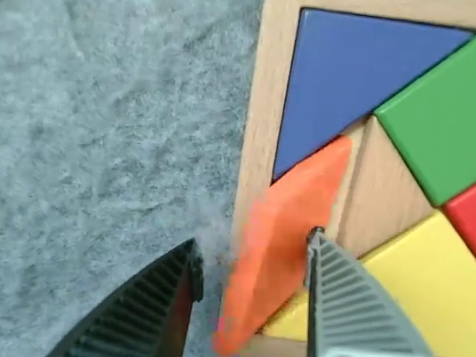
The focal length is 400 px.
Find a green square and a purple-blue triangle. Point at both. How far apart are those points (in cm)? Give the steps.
Green square: pixel (451, 119), depth ≈ 11.3 cm
Purple-blue triangle: pixel (358, 75), depth ≈ 11.4 cm
Offset across the image ≈ 2.9 cm
Depth offset = 11.4 − 11.3 = 0.1 cm
Total distance = √(offset across the image² + depth offset²) = √(2.9² + 0.1²) = 2.9 cm
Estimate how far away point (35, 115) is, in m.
0.128
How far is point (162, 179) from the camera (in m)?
0.131
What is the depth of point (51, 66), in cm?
12.5
